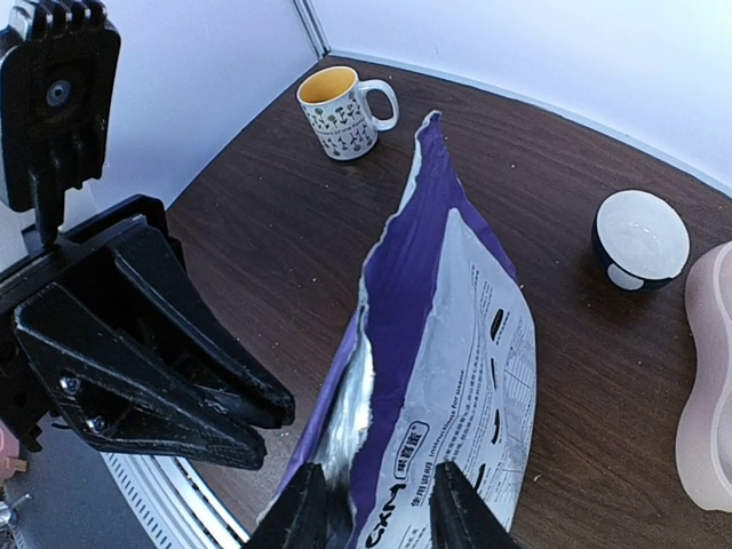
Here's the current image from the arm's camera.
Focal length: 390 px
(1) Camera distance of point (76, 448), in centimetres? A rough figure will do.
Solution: 46 cm
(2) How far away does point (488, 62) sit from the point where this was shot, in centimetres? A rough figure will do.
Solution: 56 cm
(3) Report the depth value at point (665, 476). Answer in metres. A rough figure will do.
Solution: 0.27 m
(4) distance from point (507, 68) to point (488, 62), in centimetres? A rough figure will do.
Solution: 3 cm
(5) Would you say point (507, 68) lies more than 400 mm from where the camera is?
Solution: Yes
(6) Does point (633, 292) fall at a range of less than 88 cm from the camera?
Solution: Yes
